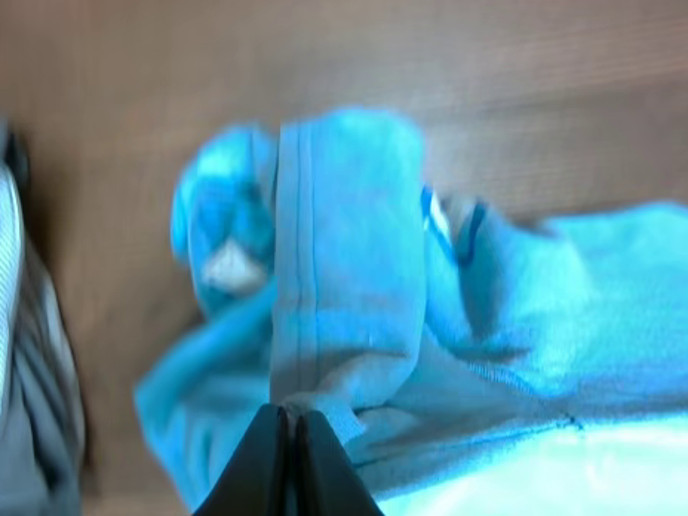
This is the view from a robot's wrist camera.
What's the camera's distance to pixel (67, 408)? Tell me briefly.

From where the picture was taken, pixel (67, 408) is about 26.9 centimetres away.

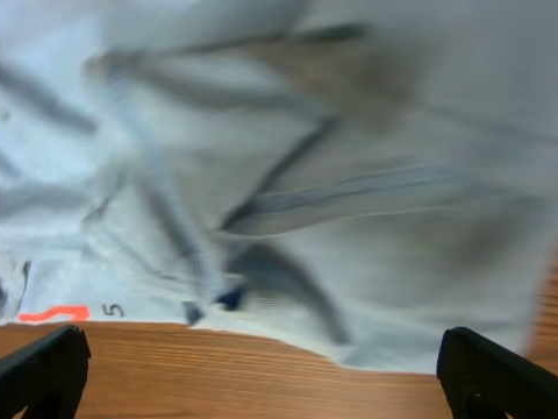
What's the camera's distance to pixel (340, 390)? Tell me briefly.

From where the picture was taken, pixel (340, 390) is about 25.3 centimetres away.

